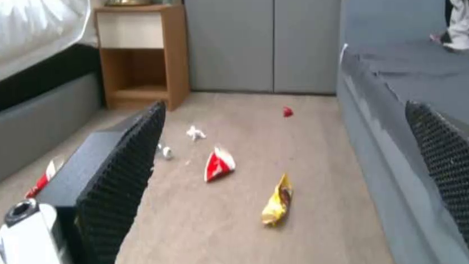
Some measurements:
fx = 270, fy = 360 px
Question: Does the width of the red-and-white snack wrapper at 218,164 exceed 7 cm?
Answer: yes

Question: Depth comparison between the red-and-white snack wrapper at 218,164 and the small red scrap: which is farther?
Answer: small red scrap

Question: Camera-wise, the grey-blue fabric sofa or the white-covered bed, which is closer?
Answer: grey-blue fabric sofa

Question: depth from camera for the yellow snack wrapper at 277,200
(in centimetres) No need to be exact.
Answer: 82

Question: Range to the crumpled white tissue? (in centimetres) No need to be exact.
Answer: 123

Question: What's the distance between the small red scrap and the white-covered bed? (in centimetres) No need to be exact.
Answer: 111

